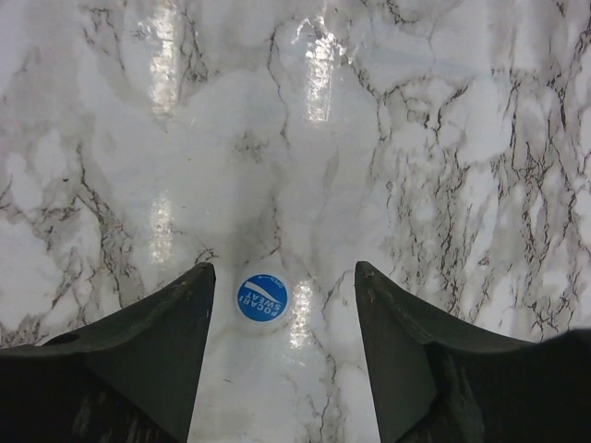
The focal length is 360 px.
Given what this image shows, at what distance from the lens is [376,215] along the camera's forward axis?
0.189m

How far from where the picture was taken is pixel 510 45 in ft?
0.586

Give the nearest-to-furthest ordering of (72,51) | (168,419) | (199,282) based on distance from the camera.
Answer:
(168,419) → (199,282) → (72,51)

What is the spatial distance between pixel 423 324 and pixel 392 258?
115 millimetres

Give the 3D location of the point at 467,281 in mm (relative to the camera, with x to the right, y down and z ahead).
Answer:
(95, 32, 201)

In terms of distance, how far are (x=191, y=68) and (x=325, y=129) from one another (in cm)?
6.9

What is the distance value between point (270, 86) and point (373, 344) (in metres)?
0.125

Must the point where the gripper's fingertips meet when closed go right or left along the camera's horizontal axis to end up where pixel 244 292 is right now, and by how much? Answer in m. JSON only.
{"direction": "left", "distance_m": 0.022}

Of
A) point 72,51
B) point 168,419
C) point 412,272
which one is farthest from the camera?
point 412,272

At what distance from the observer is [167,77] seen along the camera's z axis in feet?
0.552

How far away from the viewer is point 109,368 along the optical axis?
0.223ft

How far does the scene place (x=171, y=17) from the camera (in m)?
0.164

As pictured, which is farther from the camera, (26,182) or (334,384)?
(334,384)

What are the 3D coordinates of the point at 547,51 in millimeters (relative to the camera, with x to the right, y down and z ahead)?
(126, -87, 181)

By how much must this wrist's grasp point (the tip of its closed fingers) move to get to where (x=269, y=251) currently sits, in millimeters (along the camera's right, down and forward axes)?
(-9, -5, 39)

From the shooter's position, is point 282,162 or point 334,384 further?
point 334,384

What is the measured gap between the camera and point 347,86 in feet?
0.577

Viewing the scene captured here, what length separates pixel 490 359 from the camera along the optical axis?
0.045m

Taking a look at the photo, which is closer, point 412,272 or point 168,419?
point 168,419

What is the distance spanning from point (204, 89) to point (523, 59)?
159mm

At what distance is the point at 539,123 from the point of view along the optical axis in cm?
18.7

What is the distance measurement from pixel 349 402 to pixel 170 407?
13.9cm

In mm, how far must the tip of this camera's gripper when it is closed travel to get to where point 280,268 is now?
42

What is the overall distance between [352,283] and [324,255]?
0.073ft

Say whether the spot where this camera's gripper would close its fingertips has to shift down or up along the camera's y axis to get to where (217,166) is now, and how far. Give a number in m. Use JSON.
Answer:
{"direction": "up", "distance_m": 0.048}

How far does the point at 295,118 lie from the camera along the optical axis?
0.177m

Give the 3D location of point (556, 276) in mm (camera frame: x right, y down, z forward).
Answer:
(148, 30, 205)
